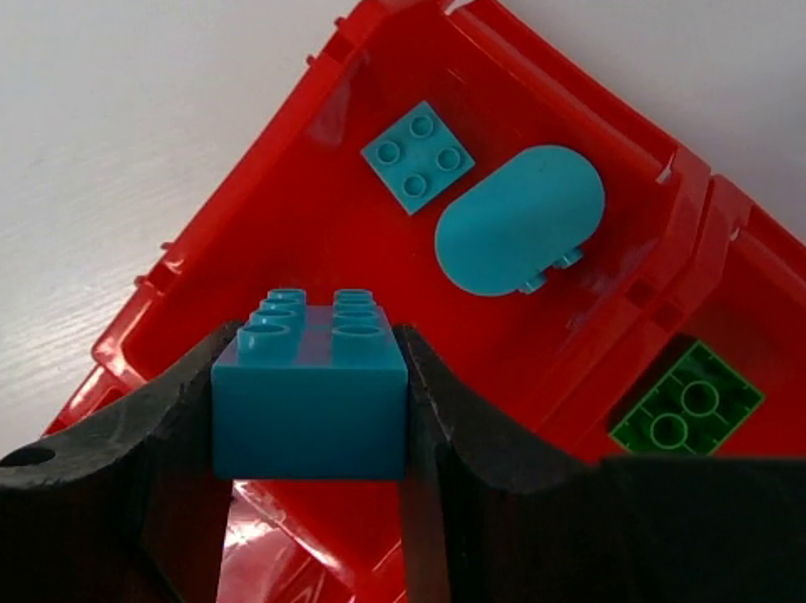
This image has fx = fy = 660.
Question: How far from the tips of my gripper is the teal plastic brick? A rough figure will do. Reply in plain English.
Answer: Distance from the claw tips to the teal plastic brick is estimated at 4cm.

